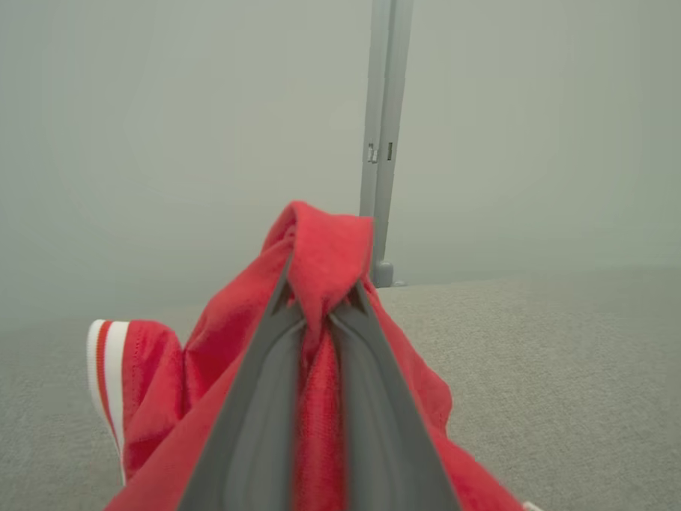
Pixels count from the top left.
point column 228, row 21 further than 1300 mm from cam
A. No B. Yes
A.
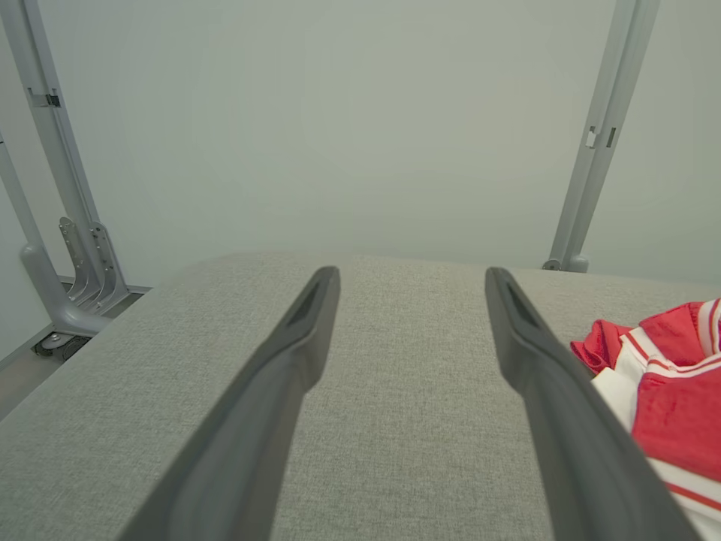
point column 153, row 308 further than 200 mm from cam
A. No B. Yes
B.
